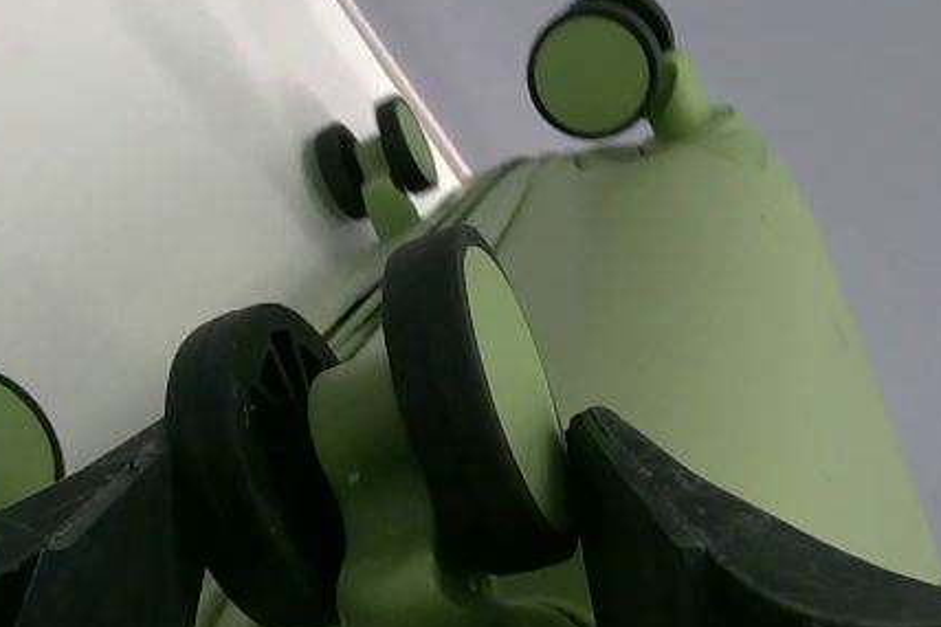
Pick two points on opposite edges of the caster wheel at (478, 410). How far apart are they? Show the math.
Actual size ≈ 5.0 cm
Endpoints: (429, 236), (523, 571)
Size in the image = √((523 − 429)² + (571 − 236)²) = 348 px
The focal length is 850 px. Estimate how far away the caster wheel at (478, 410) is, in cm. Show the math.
Distance from the camera = focal length × actual size ÷ size in the image = 850 × 5.0 ÷ 348 = 12.2 cm
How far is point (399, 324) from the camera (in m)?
0.117
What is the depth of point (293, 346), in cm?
14.2
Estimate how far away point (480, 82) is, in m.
0.588
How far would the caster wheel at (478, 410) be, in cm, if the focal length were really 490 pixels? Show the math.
Distance from the camera = focal length × actual size ÷ size in the image = 490 × 5.0 ÷ 348 = 7.0 cm
